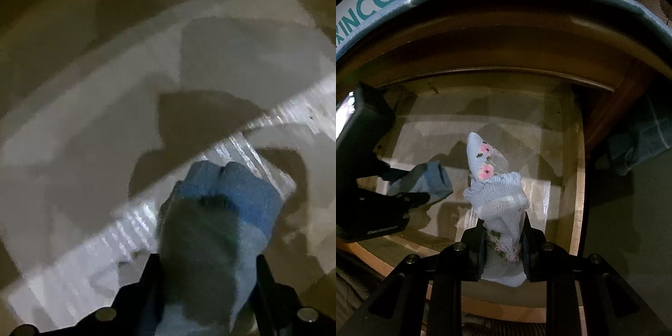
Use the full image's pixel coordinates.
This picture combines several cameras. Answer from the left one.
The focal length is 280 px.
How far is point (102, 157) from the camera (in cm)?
15.3
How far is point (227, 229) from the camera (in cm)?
8.7
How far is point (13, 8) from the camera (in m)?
0.142
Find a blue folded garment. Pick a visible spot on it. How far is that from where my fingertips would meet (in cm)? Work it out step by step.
Where the fingertips would meet: pixel (205, 257), depth: about 13.1 cm
Blue folded garment: pixel (215, 236), depth: about 8.6 cm
Forward = object depth - fingertip depth = 8.6 - 13.1 = -4.5 cm
Right of the fingertips: about 0.3 cm
Down from the fingertips: about -1.9 cm
Distance = sqrt(forward^2 + right^2 + down^2) = sqrt((-4.5)^2 + 0.3^2 + (-1.9)^2) = 4.9 cm
